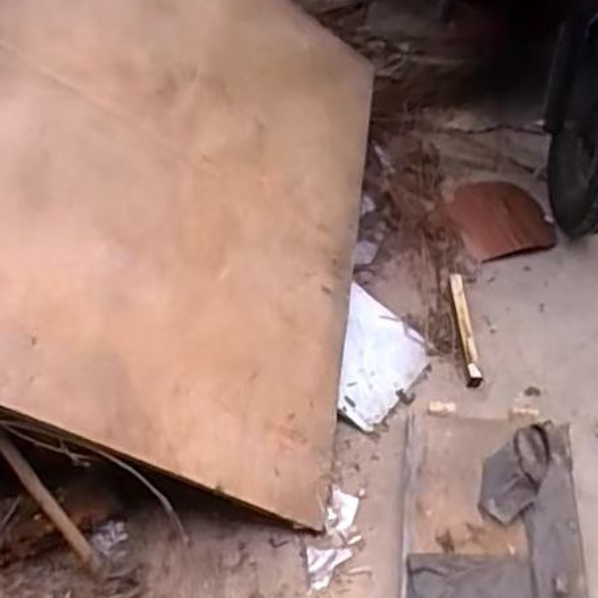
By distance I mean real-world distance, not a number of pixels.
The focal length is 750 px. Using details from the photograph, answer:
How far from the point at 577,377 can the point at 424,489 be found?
410 millimetres

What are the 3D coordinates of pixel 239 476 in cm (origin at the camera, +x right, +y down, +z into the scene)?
(-10.1, 29.8, 126.9)

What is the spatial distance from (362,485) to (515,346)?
446 mm

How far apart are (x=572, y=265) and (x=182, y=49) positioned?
3.105 feet

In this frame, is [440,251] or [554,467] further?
[440,251]

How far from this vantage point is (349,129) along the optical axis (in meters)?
1.599

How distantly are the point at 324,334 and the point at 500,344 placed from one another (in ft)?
1.248

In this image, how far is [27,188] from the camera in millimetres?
1194

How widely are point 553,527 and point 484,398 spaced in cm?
29.0

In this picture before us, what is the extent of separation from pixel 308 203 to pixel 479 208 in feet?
1.535

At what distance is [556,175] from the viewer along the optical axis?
1.766m

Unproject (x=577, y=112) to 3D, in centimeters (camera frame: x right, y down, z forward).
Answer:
(59.7, -40.4, 167.6)

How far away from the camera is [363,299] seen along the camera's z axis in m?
1.639

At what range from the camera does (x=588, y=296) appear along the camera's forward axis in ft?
5.387

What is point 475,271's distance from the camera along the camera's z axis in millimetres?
1688

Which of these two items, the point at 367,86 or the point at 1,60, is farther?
the point at 367,86

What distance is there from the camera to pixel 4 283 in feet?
3.655

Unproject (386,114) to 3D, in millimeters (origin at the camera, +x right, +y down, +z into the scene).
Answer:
(221, -470, 1939)

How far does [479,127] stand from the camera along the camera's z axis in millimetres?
1933

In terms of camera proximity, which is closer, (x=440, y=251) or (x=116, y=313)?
(x=116, y=313)

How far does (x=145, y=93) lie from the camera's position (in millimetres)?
1401

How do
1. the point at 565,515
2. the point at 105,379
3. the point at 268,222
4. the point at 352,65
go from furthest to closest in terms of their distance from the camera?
the point at 352,65
the point at 268,222
the point at 565,515
the point at 105,379

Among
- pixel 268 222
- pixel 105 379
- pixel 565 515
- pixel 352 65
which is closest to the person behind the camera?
pixel 105 379
